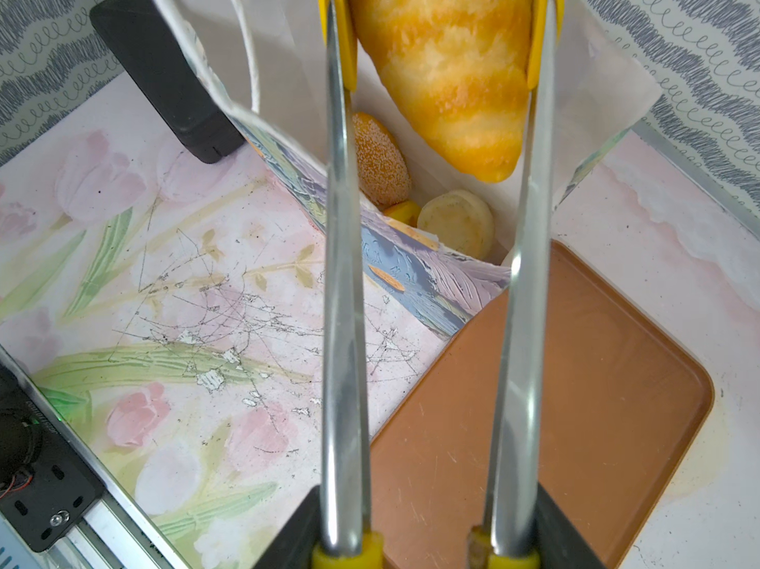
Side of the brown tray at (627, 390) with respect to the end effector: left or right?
right
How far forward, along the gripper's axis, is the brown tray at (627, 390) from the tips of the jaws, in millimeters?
254 mm
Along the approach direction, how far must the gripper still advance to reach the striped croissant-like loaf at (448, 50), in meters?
0.06 m
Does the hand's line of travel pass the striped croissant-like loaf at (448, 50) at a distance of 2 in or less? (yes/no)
no
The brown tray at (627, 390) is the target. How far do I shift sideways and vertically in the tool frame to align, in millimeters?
233 mm to the right, 173 mm down
